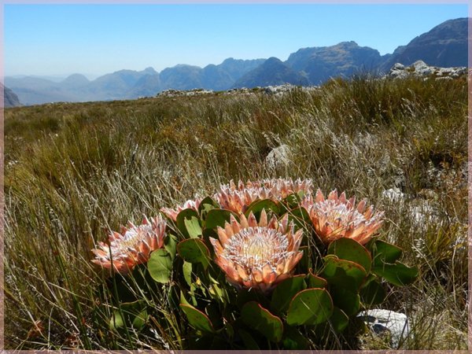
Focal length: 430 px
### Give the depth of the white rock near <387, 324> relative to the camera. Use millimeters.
The camera is 901 mm from the white rock near <387, 324>.

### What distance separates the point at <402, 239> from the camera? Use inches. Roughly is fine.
About 43 in.

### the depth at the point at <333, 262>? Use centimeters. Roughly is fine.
80 cm from the camera.

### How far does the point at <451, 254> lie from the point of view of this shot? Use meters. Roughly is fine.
The point at <451, 254> sits about 1.10 m away.

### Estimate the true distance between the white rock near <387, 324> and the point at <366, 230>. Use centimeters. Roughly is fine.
I get 21 cm.

